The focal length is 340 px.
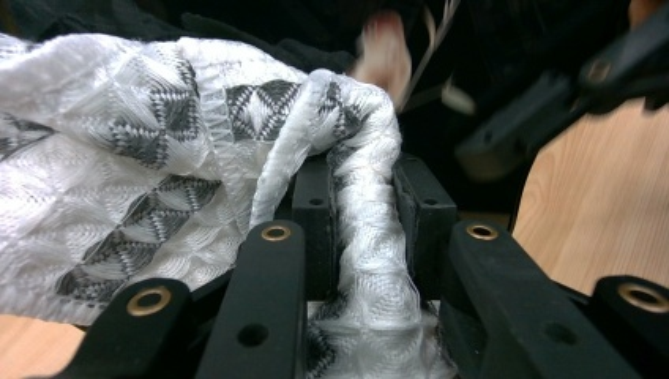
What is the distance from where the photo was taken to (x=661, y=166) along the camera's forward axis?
0.928 ft

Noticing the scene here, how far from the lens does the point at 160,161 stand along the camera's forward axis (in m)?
0.093

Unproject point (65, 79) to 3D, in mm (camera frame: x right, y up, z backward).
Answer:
(-67, 27, -84)

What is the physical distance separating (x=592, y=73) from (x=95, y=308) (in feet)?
0.547

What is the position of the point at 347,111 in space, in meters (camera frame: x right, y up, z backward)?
(0.004, 0.022, -0.096)

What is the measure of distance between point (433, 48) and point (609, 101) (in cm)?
6.0

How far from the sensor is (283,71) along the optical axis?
0.096 metres

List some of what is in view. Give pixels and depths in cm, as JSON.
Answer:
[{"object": "cloth", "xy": [371, 237], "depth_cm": 8.6}]

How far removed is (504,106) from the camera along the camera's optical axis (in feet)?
0.381

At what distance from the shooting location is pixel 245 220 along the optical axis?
104mm

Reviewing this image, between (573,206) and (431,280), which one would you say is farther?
(573,206)

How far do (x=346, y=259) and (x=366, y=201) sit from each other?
0.057 ft

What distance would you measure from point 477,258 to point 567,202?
0.833 ft

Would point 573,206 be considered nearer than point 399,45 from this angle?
No

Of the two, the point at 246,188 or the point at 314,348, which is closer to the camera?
the point at 314,348

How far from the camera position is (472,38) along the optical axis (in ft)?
0.342

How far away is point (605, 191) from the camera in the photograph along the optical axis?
27.2 cm

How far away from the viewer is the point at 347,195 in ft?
0.311
